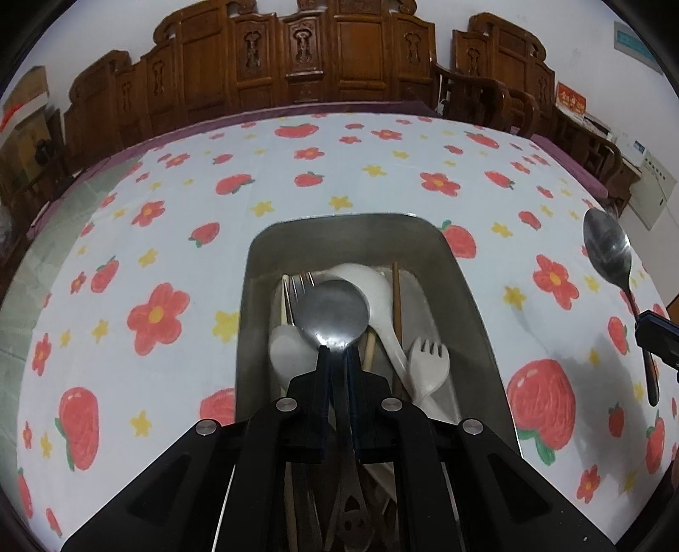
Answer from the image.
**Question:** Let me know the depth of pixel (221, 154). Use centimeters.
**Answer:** It's about 35.8 cm away.

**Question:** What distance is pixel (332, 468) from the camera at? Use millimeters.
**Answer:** 121 mm from the camera.

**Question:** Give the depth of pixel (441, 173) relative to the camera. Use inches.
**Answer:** 12.3 in, roughly.

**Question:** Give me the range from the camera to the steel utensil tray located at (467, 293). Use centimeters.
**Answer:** Looks like 13.1 cm.

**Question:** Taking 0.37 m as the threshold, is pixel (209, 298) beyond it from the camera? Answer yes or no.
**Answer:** No

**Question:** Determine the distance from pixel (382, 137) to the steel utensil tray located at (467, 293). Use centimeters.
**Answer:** Approximately 36.0 cm.

